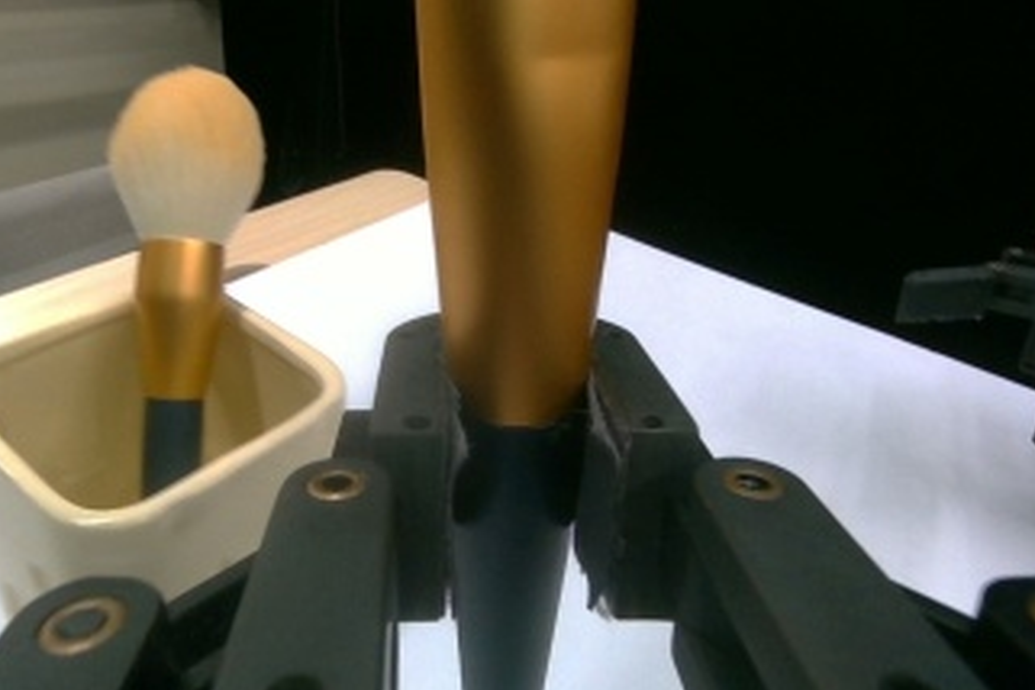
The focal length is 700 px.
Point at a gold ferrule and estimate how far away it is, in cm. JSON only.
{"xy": [527, 30], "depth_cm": 5.8}
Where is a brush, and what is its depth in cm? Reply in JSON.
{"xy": [185, 149], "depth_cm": 18.7}
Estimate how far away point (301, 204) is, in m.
0.588
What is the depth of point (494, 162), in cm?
6.4
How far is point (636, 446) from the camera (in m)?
0.065
